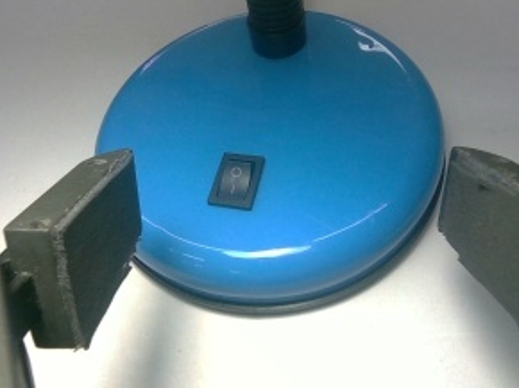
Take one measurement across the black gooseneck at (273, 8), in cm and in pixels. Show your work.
Real span ≈ 2.3 cm
Edge pixels: (247, 9), (302, 7)
Apparent span = √((302 - 247)² + (9 - 7)²) = 55 px
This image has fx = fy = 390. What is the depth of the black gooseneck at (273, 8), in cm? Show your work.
Distance = focal length × real span / apparent span = 390 × 2.3 / 55 = 16.3 cm
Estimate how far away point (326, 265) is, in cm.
12.2
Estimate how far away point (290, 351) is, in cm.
12.6
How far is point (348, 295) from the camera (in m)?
0.133
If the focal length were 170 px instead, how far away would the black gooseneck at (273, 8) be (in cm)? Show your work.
Distance = focal length × real span / apparent span = 170 × 2.3 / 55 = 7.1 cm
